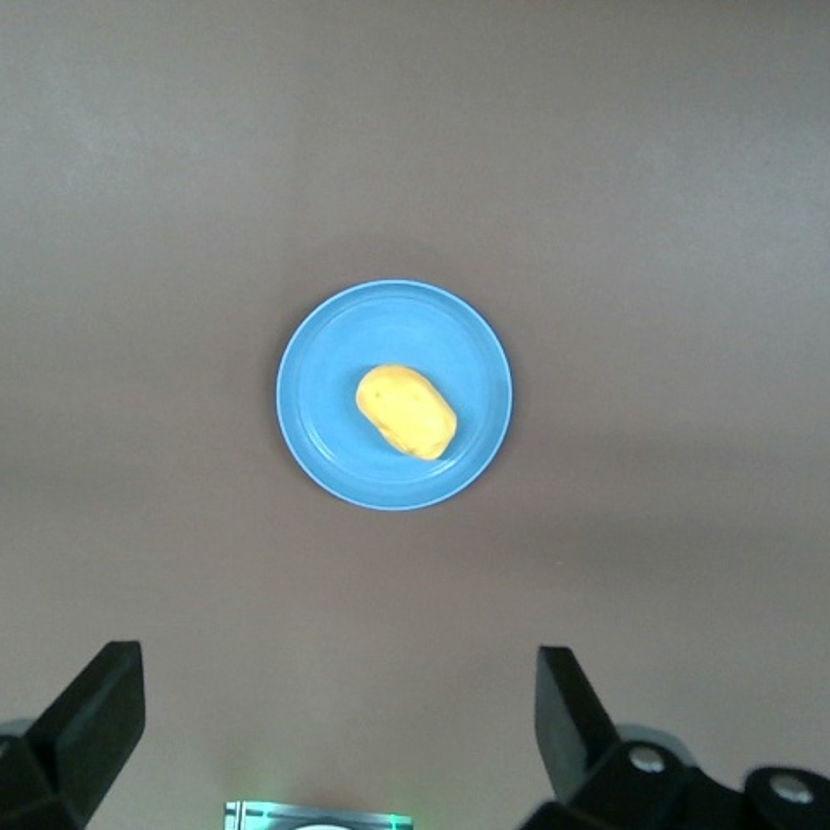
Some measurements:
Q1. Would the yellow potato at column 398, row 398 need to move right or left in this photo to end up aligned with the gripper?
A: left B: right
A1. A: left

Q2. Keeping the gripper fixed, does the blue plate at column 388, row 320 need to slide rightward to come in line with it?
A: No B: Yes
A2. A: No

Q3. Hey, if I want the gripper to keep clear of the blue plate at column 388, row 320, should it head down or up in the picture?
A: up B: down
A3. B: down

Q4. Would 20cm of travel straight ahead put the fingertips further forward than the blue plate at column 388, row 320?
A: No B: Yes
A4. A: No

